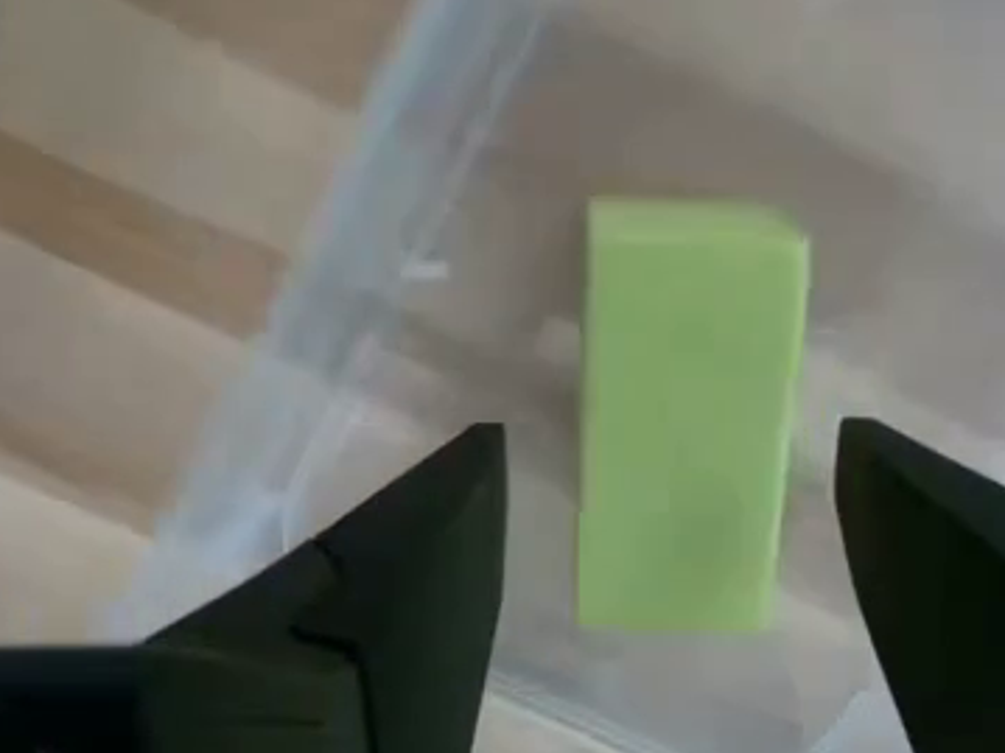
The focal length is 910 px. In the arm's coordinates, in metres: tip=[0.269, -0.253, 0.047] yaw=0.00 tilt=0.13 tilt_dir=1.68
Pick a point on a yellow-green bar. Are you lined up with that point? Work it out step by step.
Yellow-green bar: pixel (690, 412)
Where the gripper would land: (674, 405)
Error right in the image ≈ 0.002 m
Error up in the image ≈ -0.001 m
Image right, in the arm's axes = (cos(yaw), sin(yaw)) = (cos(0.00), sin(0.00)) = (1.000, 0.000)
Image up, in the arm's axes = (-sin(yaw), cos(yaw)) = (0.000, 1.000)
Move = error right × image right + error up × image up = 0.002 × (1.000, 0.000) + (-0.001) × (0.000, 1.000) = (0.002, -0.001) m
Target = tip + move = (0.269, -0.253) + (0.002, -0.001) = (0.271, -0.254) m
Length of the move = √(0.002² + (-0.001)²) = 0.002 m
Lined up (within 0.02 m)? 0.002 < 0.02, so yes
